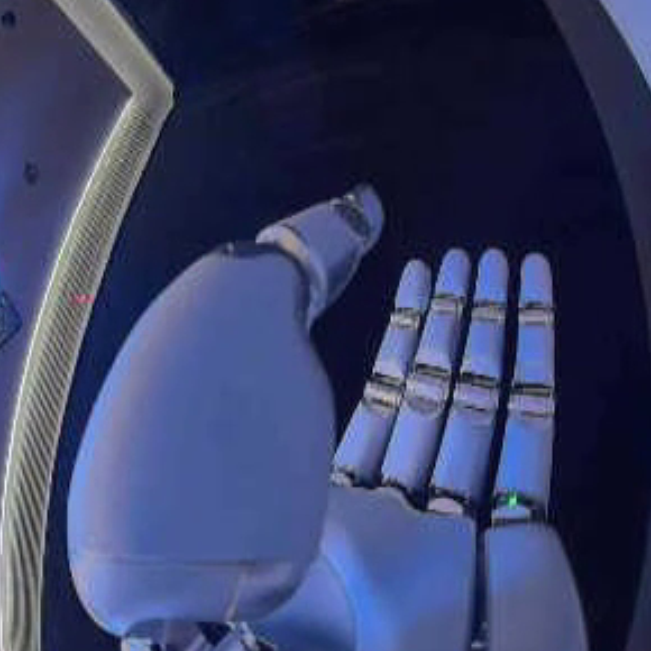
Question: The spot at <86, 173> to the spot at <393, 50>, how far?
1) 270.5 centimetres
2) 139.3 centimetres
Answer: 2) 139.3 centimetres

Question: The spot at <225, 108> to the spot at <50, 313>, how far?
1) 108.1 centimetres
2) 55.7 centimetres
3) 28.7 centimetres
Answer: 1) 108.1 centimetres

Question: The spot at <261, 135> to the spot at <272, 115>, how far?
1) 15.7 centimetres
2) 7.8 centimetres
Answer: 2) 7.8 centimetres

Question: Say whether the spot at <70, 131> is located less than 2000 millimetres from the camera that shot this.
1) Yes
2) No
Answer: 1) Yes

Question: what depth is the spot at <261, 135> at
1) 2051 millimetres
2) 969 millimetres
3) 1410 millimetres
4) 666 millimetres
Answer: 2) 969 millimetres

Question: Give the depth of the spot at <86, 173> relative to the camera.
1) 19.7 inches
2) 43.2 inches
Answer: 2) 43.2 inches

